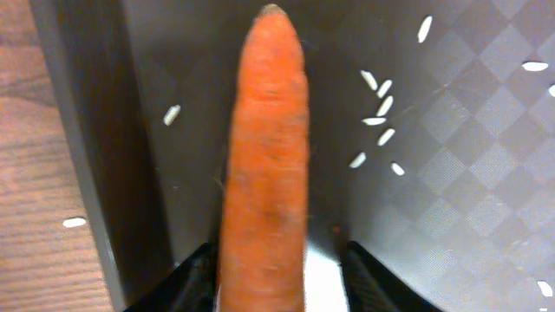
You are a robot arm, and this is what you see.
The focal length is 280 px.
### What would it take, sideways and vertically, for the arm to point at the carrot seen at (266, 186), in cm? Digits only. Use signs: + is right and down.
[-0.2, -3.3]

